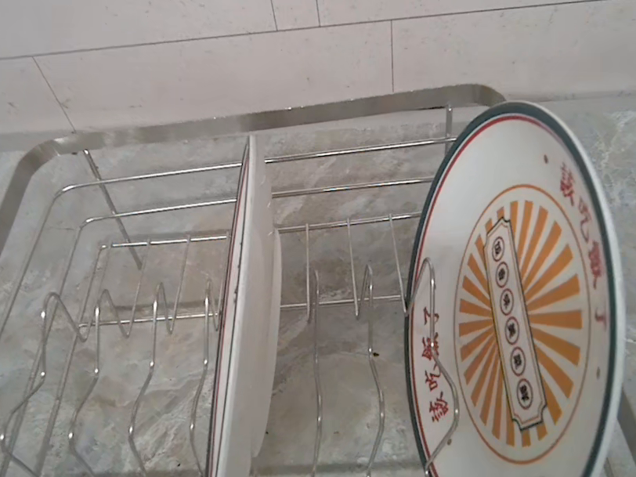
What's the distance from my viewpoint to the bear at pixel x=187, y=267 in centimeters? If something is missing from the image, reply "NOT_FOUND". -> NOT_FOUND
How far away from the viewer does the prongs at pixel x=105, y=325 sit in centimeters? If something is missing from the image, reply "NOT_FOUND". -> 38.9
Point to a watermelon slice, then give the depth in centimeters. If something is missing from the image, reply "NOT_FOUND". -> NOT_FOUND
